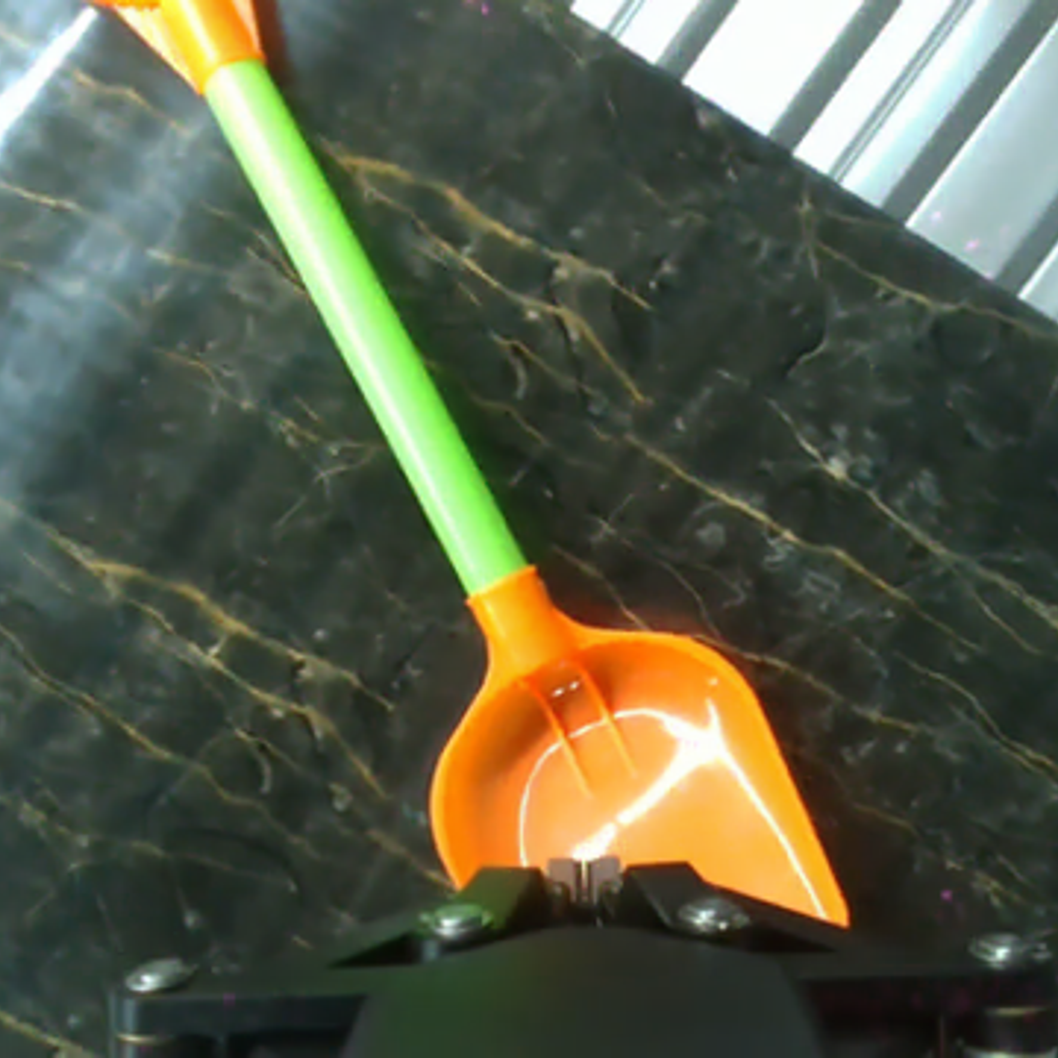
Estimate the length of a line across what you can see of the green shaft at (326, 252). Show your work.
Physical size ~ 16.9 cm
Endpoints: (228, 65), (498, 580)
Size in pixels = sqrt((498 - 228)**2 + (580 - 65)**2) = 581 px
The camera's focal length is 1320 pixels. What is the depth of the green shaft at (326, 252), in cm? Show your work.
Distance = focal length * physical size / size in pixels = 1320 * 16.9 / 581 = 38.4 cm
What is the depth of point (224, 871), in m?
0.421
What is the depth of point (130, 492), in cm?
41.5
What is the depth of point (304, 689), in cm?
41.6
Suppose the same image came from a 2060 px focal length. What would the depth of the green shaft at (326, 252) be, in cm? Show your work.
Distance = focal length * physical size / size in pixels = 2060 * 16.9 / 581 = 59.9 cm
